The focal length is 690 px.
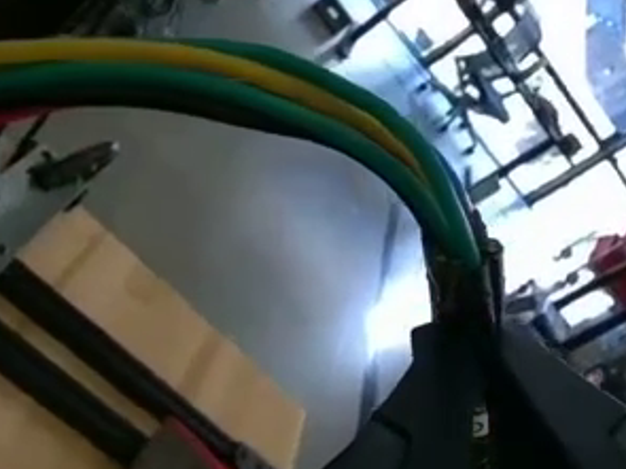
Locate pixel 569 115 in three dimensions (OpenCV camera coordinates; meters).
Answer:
(1.557, -0.725, 4.022)

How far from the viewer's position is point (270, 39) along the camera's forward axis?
3.547 m

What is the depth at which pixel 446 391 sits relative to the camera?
78 mm

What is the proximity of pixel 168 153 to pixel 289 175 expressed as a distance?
27.62 inches

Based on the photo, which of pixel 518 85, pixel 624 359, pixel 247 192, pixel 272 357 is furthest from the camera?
pixel 518 85

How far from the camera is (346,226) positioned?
317.3cm

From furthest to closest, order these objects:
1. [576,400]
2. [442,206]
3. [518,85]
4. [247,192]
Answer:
[518,85]
[247,192]
[442,206]
[576,400]

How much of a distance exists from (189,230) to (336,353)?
694 mm

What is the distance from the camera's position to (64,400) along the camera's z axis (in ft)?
1.748

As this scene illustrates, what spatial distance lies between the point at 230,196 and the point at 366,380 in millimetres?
840

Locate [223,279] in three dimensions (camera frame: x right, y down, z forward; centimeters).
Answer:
(-27.4, 14.3, 229.3)

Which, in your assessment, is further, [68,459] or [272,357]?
[272,357]

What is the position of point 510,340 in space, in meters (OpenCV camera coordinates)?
(0.028, 0.015, 0.093)

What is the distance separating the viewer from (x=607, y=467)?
0.059m

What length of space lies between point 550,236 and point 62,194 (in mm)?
3850

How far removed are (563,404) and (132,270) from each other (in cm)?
62.6

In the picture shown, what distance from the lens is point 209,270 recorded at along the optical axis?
2259 mm

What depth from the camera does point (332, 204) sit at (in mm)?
3185

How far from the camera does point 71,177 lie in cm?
62.2

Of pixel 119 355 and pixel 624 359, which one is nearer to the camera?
pixel 119 355

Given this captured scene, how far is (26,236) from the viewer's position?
572mm

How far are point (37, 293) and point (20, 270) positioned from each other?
0.071 ft

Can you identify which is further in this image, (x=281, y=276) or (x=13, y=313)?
(x=281, y=276)
